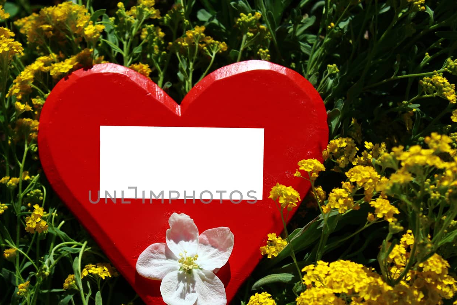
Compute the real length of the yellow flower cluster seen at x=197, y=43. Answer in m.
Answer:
0.027 meters.
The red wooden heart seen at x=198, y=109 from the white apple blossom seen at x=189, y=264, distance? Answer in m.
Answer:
0.073 meters.
